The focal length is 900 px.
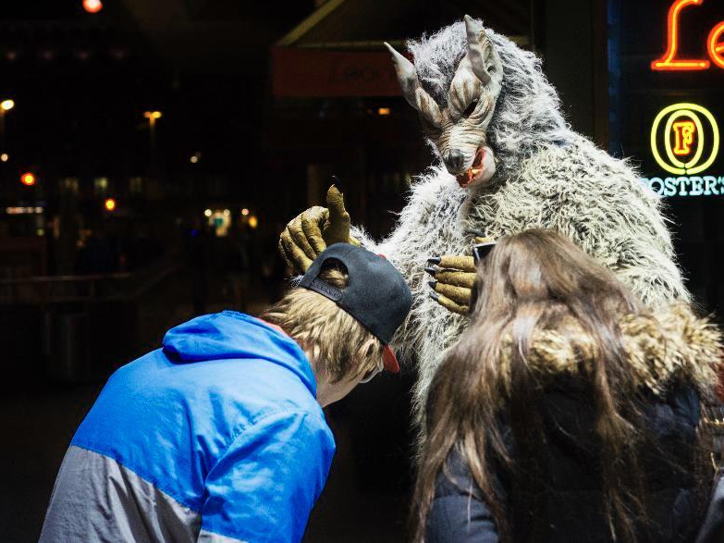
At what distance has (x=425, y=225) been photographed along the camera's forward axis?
111 inches

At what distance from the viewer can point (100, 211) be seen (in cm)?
4566

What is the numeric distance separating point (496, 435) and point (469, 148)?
44.6 inches

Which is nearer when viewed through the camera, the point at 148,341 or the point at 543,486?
the point at 543,486

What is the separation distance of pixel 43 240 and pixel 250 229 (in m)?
27.3

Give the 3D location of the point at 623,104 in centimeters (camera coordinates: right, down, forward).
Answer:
(109, -69, 372)

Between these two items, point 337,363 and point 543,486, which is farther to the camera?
point 337,363

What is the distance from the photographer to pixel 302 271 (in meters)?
2.57

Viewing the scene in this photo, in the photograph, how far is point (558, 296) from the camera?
164 centimetres

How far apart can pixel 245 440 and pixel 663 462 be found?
714 mm

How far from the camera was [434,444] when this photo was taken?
161 cm

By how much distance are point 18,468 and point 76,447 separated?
518cm

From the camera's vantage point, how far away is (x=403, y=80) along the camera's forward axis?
263 cm

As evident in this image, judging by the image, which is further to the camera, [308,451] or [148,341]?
[148,341]

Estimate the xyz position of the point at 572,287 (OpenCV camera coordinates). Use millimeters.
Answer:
(387, 29, 1645)

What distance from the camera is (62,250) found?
31840 millimetres

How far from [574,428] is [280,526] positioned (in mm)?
518

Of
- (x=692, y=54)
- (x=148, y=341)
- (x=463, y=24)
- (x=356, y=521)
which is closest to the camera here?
(x=463, y=24)

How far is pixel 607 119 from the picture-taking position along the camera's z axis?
11.0ft

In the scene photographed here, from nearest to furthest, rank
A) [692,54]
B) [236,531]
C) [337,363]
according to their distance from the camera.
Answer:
[236,531]
[337,363]
[692,54]

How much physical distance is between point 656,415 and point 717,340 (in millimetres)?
269

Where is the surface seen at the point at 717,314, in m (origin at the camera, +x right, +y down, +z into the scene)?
(1.56, 0.19, 3.93)

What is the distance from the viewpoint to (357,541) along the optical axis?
4777mm
